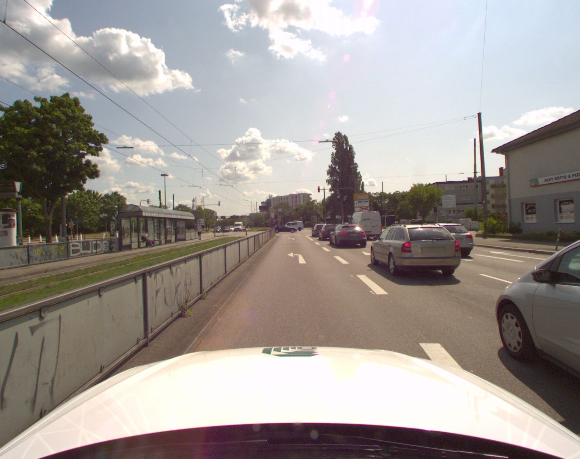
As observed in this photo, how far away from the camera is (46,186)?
28.6 m

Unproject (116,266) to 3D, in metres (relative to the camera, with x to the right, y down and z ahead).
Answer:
(-7.52, 1.56, 14.41)

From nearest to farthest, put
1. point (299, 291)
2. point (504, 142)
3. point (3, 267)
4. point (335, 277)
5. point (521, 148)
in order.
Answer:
1. point (299, 291)
2. point (335, 277)
3. point (3, 267)
4. point (521, 148)
5. point (504, 142)

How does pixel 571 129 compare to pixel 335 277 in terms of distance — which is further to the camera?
pixel 571 129

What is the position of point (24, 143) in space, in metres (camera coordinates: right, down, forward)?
(-20.04, -6.41, 24.77)

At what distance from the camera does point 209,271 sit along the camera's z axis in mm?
7390

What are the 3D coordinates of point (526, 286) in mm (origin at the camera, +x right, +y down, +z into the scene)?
(2459, 581, 3550)

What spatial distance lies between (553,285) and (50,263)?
1789 centimetres

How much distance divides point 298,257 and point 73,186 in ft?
76.8

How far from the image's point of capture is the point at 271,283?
8645 millimetres

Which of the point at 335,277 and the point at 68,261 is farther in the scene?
the point at 68,261

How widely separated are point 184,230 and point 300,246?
16996 mm

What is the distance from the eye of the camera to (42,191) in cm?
2690

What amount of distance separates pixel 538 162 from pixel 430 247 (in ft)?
64.9

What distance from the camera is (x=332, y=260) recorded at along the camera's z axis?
1357cm

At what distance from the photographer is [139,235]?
990 inches

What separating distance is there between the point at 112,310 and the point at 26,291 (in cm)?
757

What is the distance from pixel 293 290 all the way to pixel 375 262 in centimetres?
534

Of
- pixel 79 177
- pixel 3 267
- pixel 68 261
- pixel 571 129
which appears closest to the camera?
pixel 3 267

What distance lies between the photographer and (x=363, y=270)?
10.6 metres

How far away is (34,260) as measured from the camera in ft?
48.4

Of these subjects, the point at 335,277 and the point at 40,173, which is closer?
the point at 335,277

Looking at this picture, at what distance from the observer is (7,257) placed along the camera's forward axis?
43.5 feet
